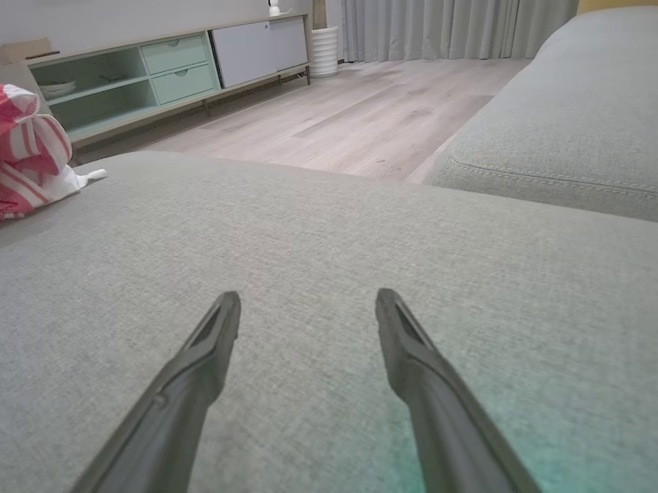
Measured from the camera, the farther of the point at (x=447, y=66) and the point at (x=534, y=427) is the point at (x=447, y=66).
The point at (x=329, y=56) appears at a camera distance of 299 centimeters.
Between the point at (x=436, y=215) and the point at (x=314, y=77), the greater distance from the camera belongs to the point at (x=314, y=77).
